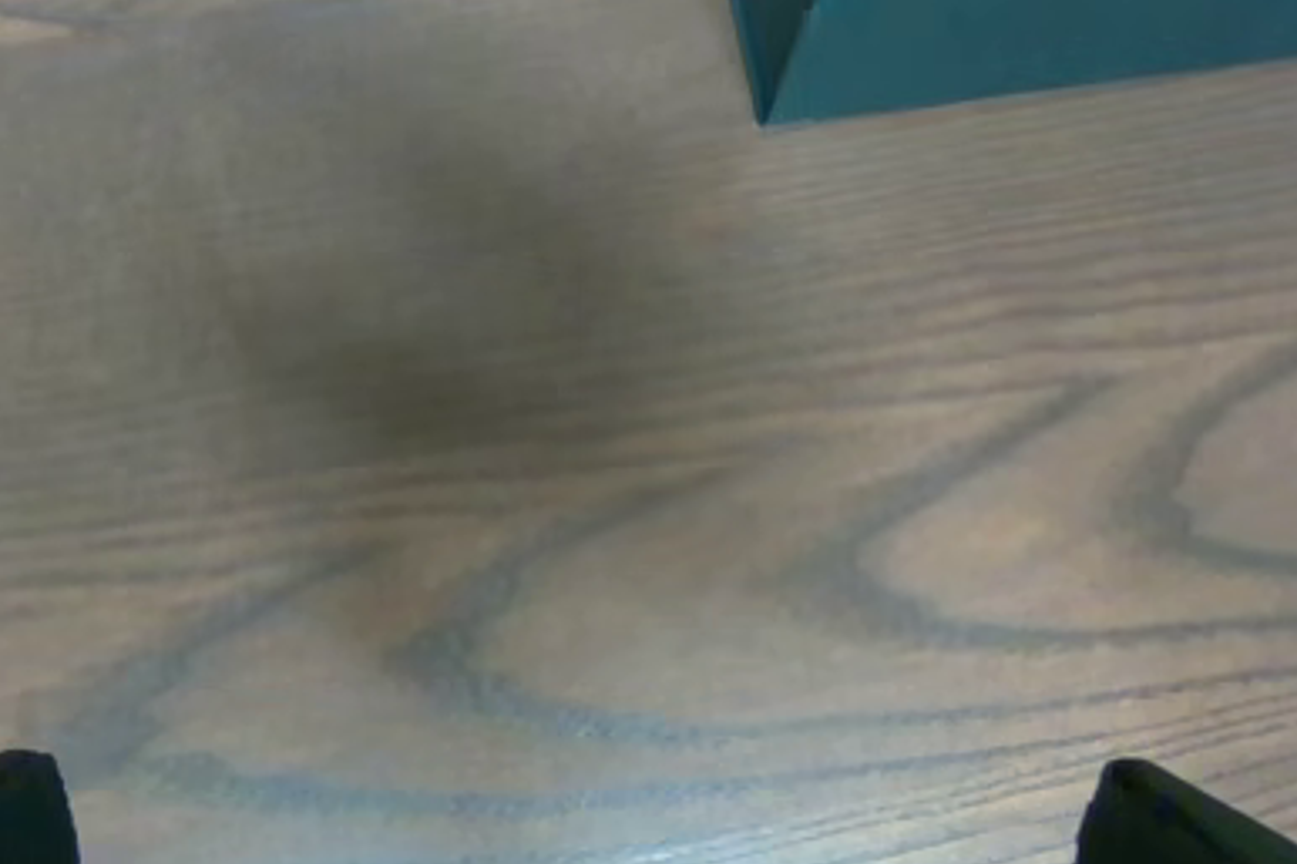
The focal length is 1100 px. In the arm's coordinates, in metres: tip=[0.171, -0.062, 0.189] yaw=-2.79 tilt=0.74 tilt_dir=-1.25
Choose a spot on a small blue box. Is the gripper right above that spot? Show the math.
Small blue box: pixel (905, 25)
Spot straight below the gripper: (534, 768)
Offset right in the image ≈ 0.095 m
Offset up in the image ≈ 0.192 m
Image right, in the arm's axes = (cos(yaw), sin(yaw)) = (cos(-2.79), sin(-2.79)) = (-0.939, -0.344)
Image up, in the arm's axes = (-sin(yaw), cos(yaw)) = (0.344, -0.939)
Move = offset right * image right + offset up * image up = 0.095 * (-0.939, -0.344) + 0.192 * (0.344, -0.939) = (-0.023, -0.213) m
Goal = tip + move = (0.171, -0.062) + (-0.023, -0.213) = (0.148, -0.275) m
Distance to move = sqrt((-0.023)^2 + (-0.213)^2) = 0.214 m
Lined up (within 0.02 m)? 0.214 >= 0.02, so no
